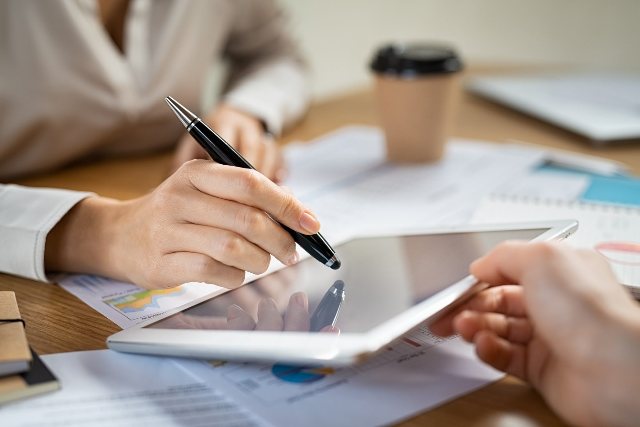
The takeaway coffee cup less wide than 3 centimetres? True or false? False.
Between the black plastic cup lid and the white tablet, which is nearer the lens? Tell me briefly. The white tablet.
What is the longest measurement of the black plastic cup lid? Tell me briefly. My estimate is 7.9 centimetres.
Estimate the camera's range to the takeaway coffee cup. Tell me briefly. Around 81.9 centimetres.
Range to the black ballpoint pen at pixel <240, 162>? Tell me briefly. I'd estimate 54.9 centimetres.
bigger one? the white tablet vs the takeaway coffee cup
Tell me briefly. In real life, the white tablet.
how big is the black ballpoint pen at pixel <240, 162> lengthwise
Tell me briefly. Maybe 14.8 centimetres.
